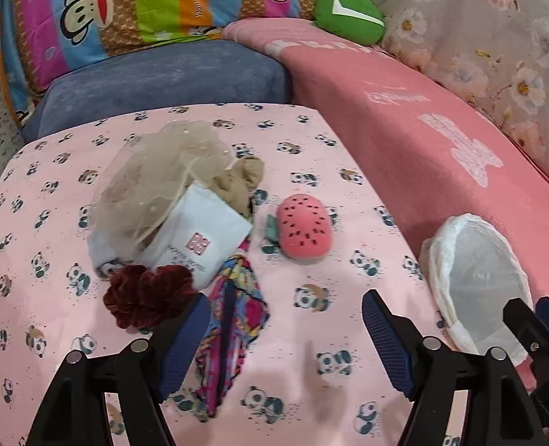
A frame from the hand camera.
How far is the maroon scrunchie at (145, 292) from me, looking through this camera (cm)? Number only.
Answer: 16.6
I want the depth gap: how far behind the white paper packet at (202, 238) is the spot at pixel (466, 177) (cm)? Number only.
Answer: 15.6
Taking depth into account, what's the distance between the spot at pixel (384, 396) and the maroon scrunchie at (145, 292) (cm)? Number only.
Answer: 22.9
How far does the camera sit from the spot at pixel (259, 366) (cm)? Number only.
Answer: 18.9
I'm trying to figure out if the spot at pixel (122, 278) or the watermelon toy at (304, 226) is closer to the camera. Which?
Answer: spot at pixel (122, 278)
